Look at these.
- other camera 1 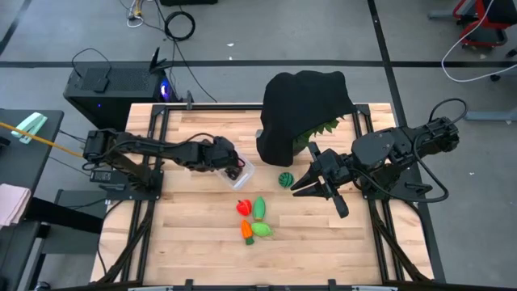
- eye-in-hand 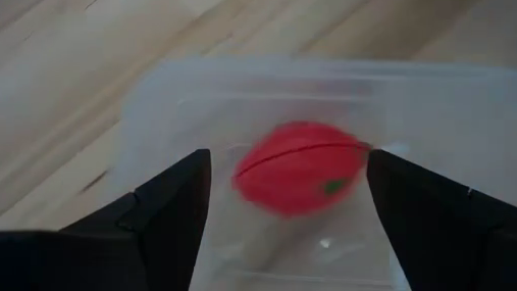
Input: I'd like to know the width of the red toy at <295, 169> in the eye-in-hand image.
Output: 54 millimeters
